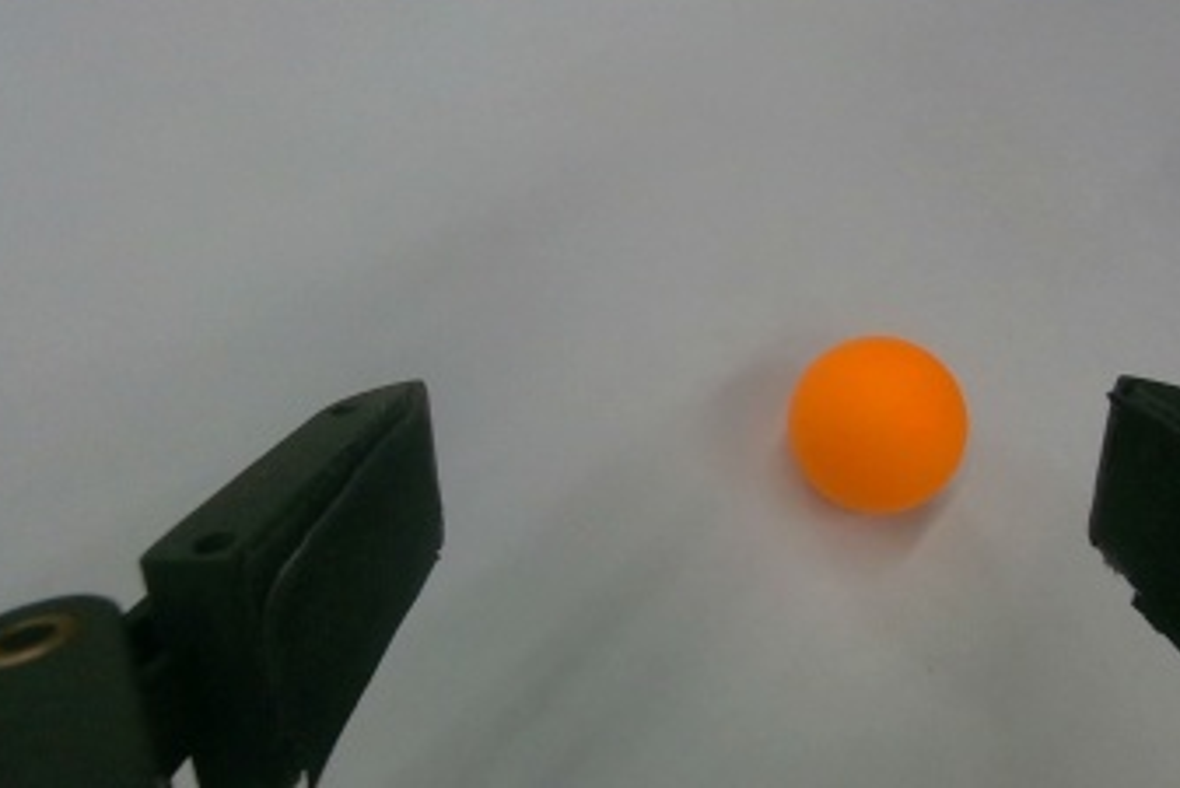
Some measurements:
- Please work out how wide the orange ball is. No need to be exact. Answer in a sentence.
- Measured across, the orange ball comes to 4 cm.
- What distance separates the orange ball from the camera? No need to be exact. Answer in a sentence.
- The distance from the camera to the orange ball is 16 cm.
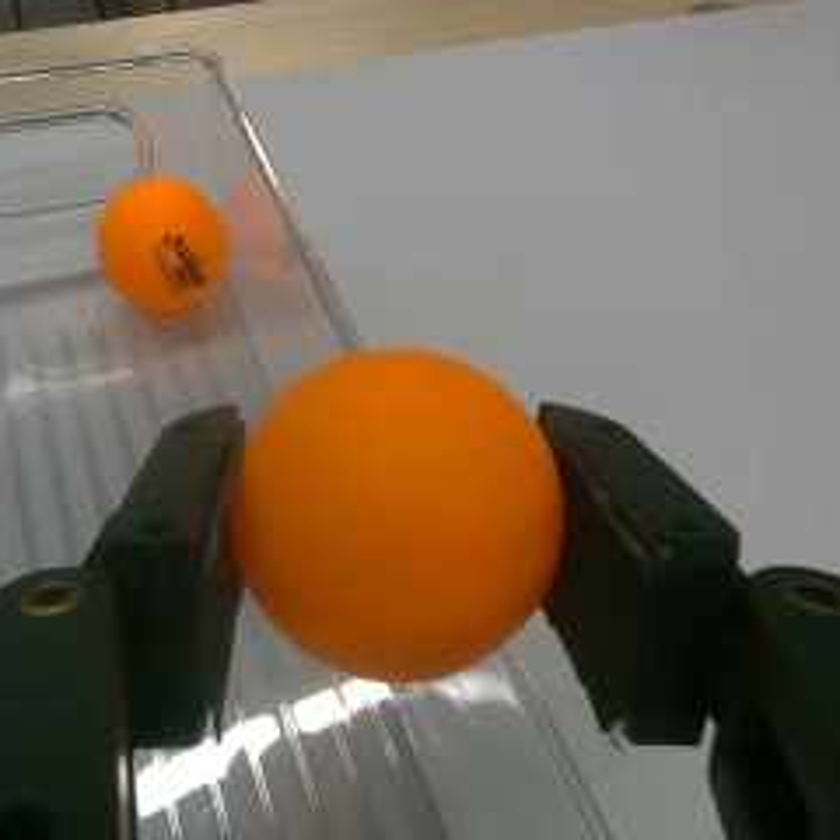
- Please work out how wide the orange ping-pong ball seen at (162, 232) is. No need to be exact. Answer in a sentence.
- Measured across, the orange ping-pong ball seen at (162, 232) comes to 4 cm.
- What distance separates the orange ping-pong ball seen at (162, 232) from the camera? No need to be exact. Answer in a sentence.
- The distance from the camera to the orange ping-pong ball seen at (162, 232) is 22 cm.
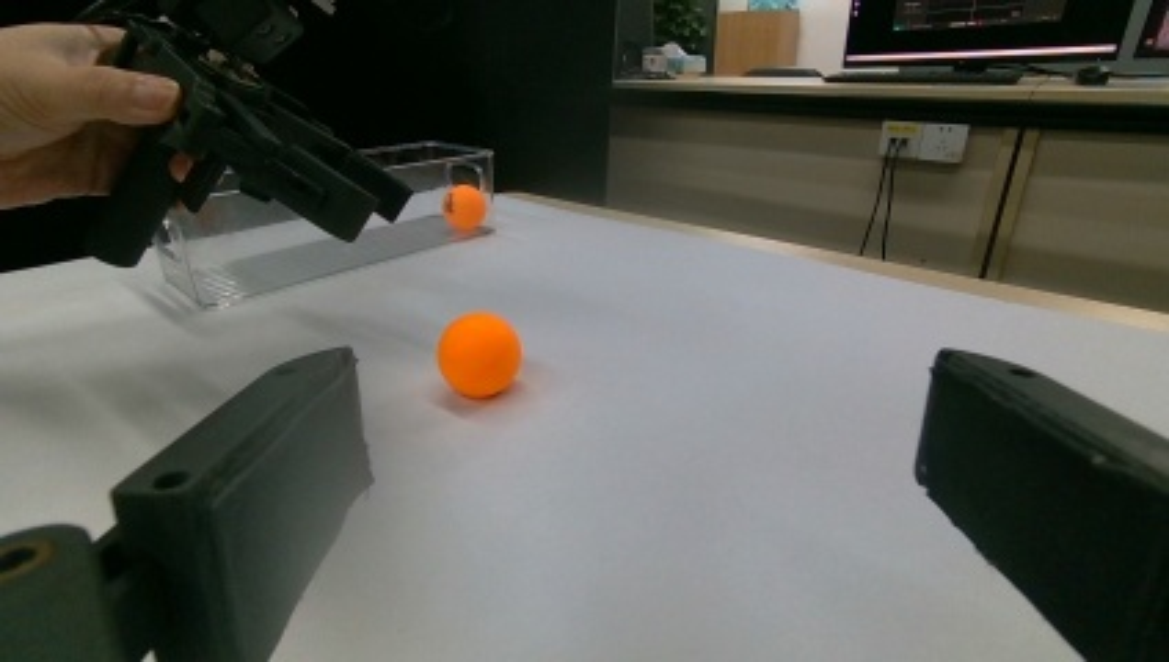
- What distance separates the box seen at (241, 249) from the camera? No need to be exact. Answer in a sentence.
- The distance from the camera to the box seen at (241, 249) is 39 cm.
